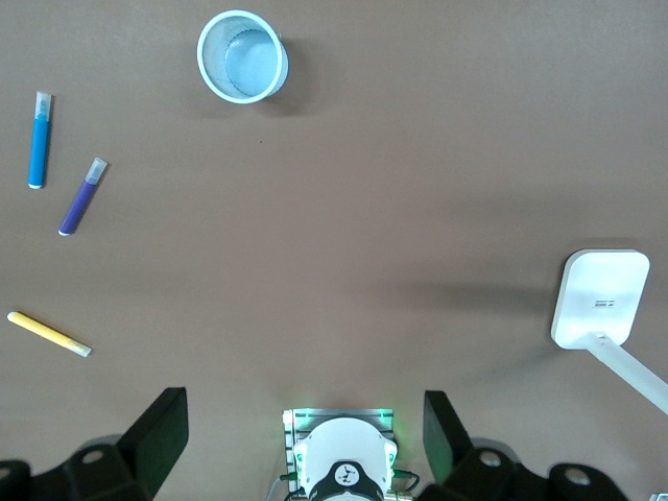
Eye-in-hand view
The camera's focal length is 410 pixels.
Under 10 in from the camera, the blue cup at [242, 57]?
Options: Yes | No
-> No
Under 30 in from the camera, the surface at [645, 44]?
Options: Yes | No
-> Yes
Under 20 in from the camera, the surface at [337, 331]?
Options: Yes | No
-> No
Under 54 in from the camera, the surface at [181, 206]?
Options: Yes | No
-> Yes
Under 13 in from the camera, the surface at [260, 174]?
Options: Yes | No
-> No
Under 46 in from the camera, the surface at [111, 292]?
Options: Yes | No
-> Yes
